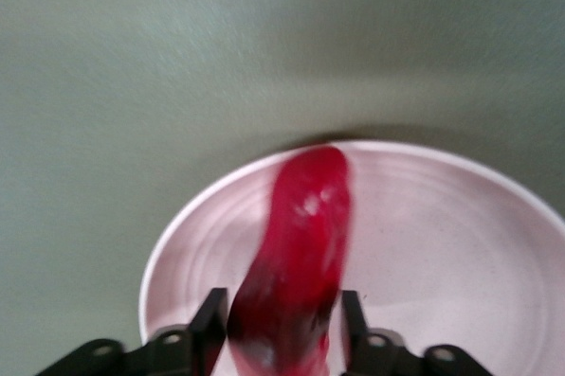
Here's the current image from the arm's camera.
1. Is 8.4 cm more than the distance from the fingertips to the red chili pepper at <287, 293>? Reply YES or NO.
YES
